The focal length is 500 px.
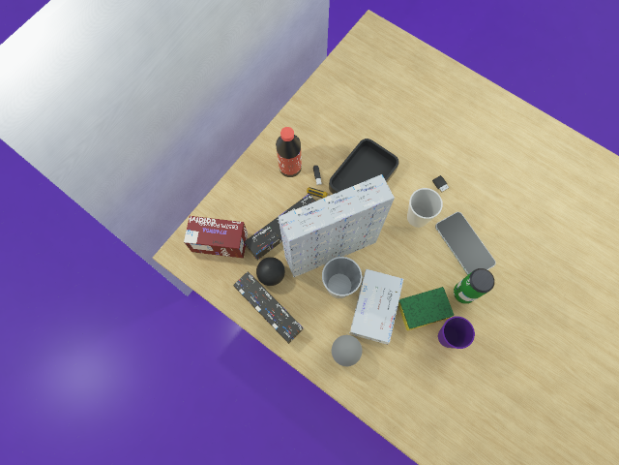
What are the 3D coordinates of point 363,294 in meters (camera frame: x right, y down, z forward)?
(0.122, 0.142, 1.146)

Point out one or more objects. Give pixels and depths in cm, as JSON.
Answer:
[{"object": "tray", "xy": [364, 166], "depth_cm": 128.3}, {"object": "bottle", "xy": [288, 153], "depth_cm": 115.8}, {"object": "ball", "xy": [270, 271], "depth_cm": 113.2}, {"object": "box", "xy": [335, 225], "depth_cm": 95.0}]

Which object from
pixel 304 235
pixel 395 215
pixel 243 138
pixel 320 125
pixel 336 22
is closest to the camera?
pixel 304 235

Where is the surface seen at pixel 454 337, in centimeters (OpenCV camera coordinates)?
(32.8, 23.8, 114.6)

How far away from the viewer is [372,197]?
950 mm

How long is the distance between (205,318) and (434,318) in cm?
115.0

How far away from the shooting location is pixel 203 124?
1339 mm

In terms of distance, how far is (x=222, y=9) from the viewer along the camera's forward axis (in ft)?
3.645

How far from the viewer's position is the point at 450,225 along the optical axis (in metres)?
1.227

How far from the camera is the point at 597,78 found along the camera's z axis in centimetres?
238.0

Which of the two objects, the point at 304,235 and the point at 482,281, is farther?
the point at 482,281

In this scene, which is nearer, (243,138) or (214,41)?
(214,41)

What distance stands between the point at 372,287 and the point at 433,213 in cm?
23.0

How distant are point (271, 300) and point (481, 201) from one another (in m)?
0.575

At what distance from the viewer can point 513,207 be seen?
49.20 inches

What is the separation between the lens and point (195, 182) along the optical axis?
150.5 centimetres

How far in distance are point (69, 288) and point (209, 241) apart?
3.997ft

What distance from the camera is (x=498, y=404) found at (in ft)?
3.624
